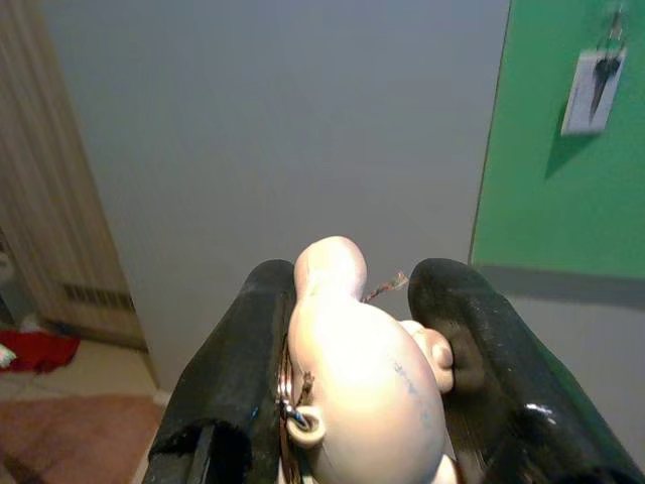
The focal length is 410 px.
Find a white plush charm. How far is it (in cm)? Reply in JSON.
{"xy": [375, 370], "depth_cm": 6.1}
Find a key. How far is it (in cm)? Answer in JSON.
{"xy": [606, 70], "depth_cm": 41.9}
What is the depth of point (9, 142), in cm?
89.2
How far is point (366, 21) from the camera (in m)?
0.47
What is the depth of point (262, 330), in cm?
6.8
